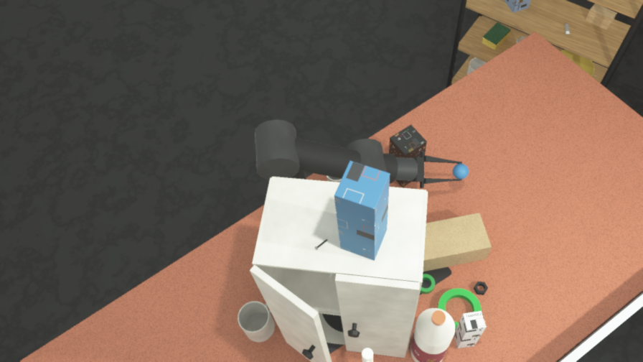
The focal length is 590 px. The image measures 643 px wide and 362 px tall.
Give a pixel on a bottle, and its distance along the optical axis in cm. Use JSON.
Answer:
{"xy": [432, 335], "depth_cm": 130.3}

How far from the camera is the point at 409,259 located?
108.6 centimetres

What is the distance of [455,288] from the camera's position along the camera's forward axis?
1.593 m

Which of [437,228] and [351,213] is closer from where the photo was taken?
[351,213]

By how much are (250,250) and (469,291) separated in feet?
2.074

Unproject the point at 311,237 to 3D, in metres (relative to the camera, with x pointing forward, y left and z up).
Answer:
(1.123, 0.019, -0.108)

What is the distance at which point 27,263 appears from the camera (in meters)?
2.647

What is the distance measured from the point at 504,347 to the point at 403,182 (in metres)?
0.539

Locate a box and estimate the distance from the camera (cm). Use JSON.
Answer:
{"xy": [455, 242], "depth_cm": 158.6}

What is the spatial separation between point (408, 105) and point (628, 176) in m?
1.313

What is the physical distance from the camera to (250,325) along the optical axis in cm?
160.7

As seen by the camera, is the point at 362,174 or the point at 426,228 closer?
the point at 362,174

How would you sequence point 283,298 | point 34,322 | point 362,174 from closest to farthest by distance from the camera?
point 362,174
point 283,298
point 34,322

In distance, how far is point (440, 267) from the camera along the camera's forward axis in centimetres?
164.1

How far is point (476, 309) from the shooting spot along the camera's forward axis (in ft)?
5.119

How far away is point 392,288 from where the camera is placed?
3.513ft

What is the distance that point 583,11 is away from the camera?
217.9 centimetres

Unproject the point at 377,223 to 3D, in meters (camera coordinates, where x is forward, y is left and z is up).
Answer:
(0.977, -0.094, -0.070)

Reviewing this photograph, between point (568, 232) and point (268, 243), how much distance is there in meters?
0.976
